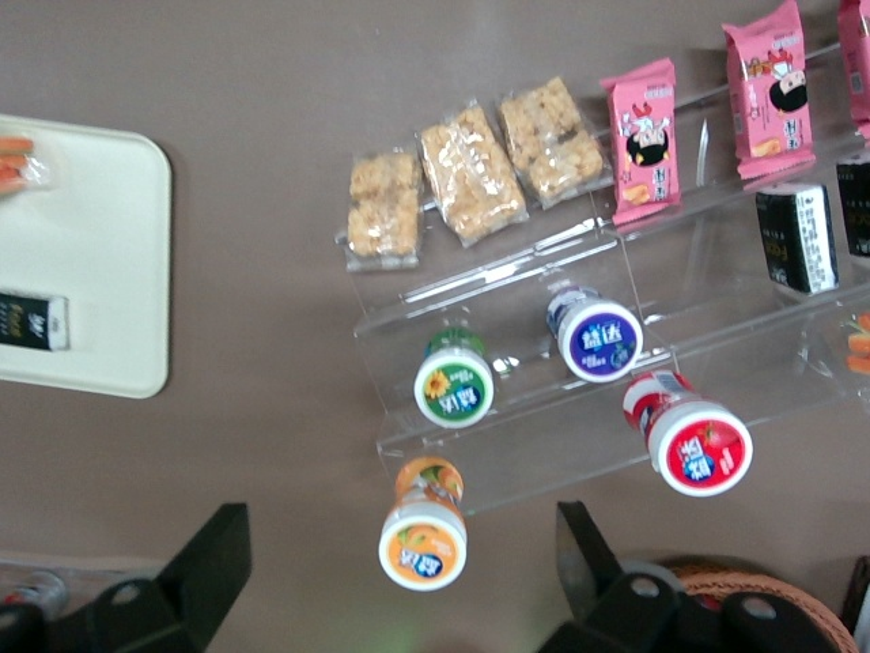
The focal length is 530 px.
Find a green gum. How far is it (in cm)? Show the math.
Position in the image: (454, 380)
Edge pixels: (416, 375), (491, 375)
Size in the image = 491 - 416 = 75 px
True size ~ 5.2 cm
Distance = focal length * true size / size in the image = 530 * 5.2 / 75 = 36.7 cm
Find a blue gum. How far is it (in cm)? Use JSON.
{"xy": [600, 336], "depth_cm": 35.3}
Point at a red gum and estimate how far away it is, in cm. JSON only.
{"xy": [692, 437], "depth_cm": 30.3}
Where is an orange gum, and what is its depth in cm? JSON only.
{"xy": [423, 533], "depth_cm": 32.1}
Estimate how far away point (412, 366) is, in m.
0.54
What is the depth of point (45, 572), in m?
0.61
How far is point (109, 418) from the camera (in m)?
0.57
